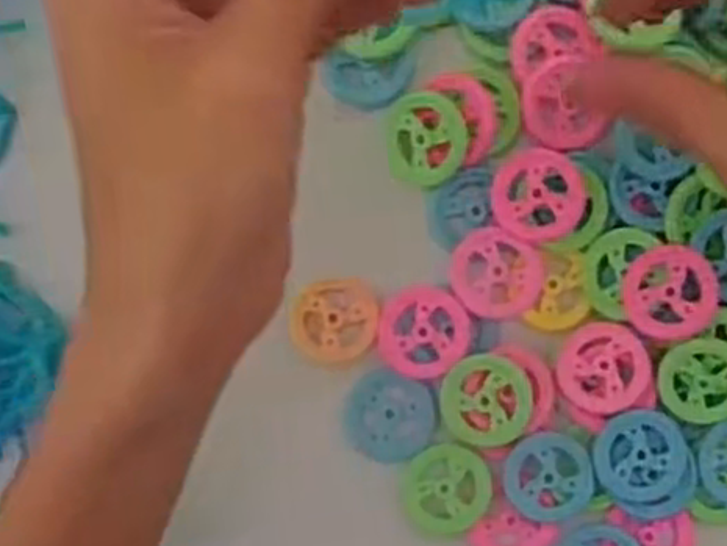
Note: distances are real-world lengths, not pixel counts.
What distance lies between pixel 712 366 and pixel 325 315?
127mm

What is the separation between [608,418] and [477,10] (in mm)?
138

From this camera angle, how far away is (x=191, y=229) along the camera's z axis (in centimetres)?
25.4

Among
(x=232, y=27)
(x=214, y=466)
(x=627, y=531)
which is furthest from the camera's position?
(x=214, y=466)

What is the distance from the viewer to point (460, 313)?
0.360 m

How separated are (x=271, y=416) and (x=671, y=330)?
175 millimetres

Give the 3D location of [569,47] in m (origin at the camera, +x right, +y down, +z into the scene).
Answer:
(0.068, -0.074, 0.367)

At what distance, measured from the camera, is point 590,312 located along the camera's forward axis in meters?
0.357

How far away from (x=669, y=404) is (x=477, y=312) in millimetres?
69

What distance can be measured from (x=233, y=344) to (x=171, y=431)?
2.9cm

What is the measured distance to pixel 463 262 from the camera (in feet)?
1.188

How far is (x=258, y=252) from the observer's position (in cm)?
27.3

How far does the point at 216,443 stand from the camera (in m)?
0.431

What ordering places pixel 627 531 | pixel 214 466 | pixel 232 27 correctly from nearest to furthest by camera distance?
pixel 232 27 < pixel 627 531 < pixel 214 466

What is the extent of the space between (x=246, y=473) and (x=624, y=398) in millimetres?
164

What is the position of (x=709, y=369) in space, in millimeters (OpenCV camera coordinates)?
(110, 30, 343)

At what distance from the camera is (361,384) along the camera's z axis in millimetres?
370

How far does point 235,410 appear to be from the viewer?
43.9cm

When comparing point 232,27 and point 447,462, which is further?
point 447,462

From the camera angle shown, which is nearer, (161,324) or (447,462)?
(161,324)

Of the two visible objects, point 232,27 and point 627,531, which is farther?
point 627,531

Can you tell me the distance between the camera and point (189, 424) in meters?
0.302

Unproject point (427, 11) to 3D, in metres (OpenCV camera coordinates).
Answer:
(0.022, -0.083, 0.370)
